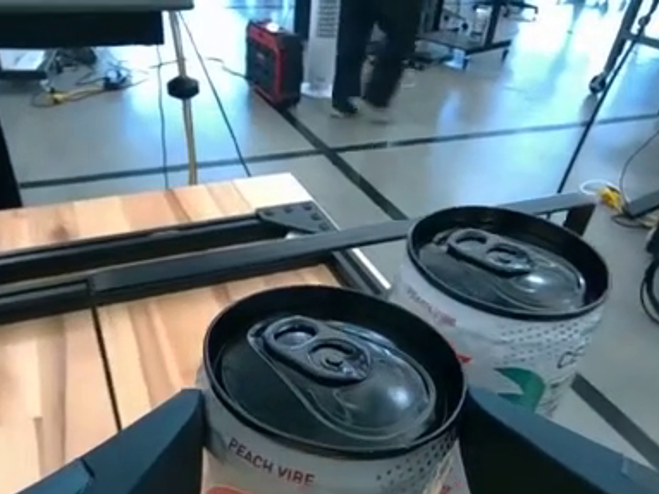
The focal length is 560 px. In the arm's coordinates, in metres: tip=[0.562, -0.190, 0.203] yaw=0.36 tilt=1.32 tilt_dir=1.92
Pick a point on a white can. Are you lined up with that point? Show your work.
White can: at (334, 450)
Where the gripper would land if lowered vertically: (338, 407)
Gap right in the image: about -0.002 m
Gap up in the image: about -0.015 m
Image right, in the arm's axes = (cos(yaw), sin(yaw)) = (cos(0.36), sin(0.36)) = (0.936, 0.352)
Image up, in the arm's axes = (-sin(yaw), cos(yaw)) = (-0.352, 0.936)
Move = gap right * image right + gap up * image up = -0.002 * (0.936, 0.352) + (-0.015) * (-0.352, 0.936) = (0.003, -0.015) m
Target = tip + move = (0.562, -0.190) + (0.003, -0.015) = (0.565, -0.205) m
Length of the move = sqrt(0.003^2 + (-0.015)^2) = 0.015 m
Lined up (within 0.02 m)? 0.015 < 0.02, so yes
